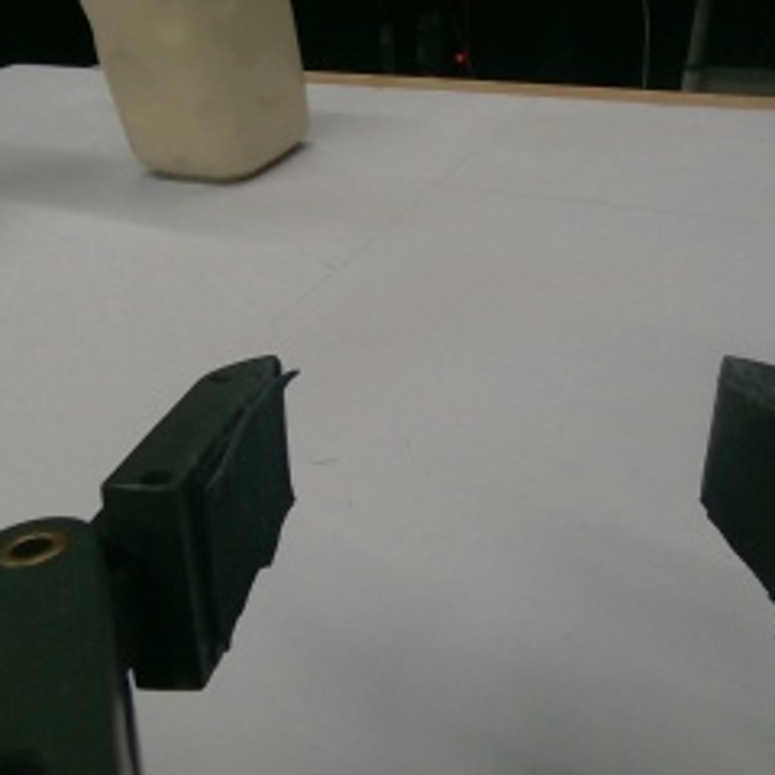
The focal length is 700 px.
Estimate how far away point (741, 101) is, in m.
0.464
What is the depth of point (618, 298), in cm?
25.1
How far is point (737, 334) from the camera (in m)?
0.230
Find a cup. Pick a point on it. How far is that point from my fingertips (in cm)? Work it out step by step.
Where the fingertips would meet: pixel (496, 428), depth ≈ 11.2 cm
Cup: pixel (198, 82), depth ≈ 33.0 cm
Forward = object depth - fingertip depth = 33.0 - 11.2 = 21.8 cm
Right of the fingertips ≈ -12.3 cm
Down from the fingertips ≈ -15.0 cm
Distance = √(forward² + right² + down²) = √(21.8² + (-12.3)² + (-15.0)²) = 29.2 cm
